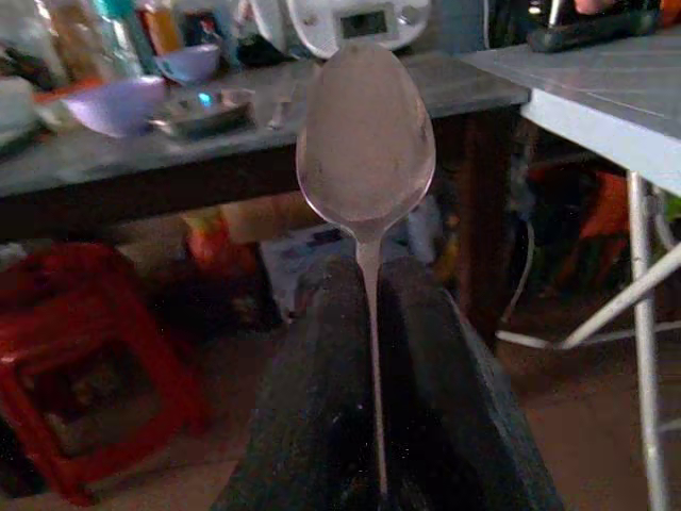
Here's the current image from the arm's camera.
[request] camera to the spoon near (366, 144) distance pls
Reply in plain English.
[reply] Measured from the camera, the spoon near (366, 144) is 11.8 cm away.
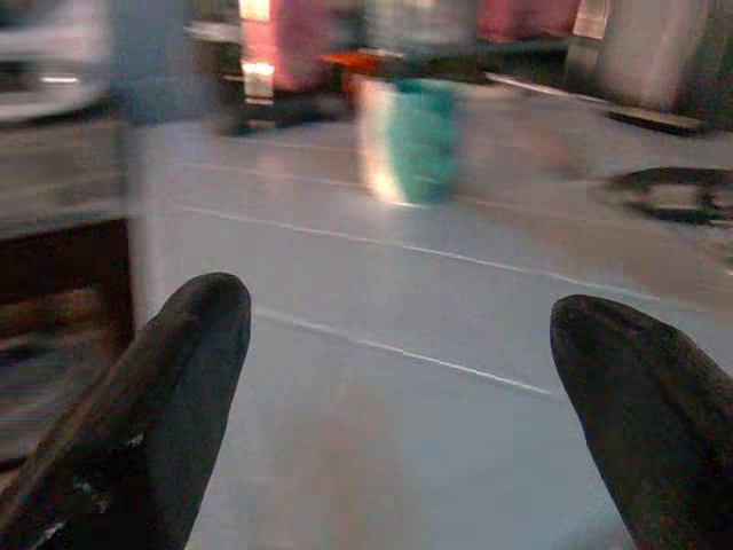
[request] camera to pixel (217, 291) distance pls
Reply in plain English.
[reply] Measured from the camera, pixel (217, 291) is 8.8 cm away.
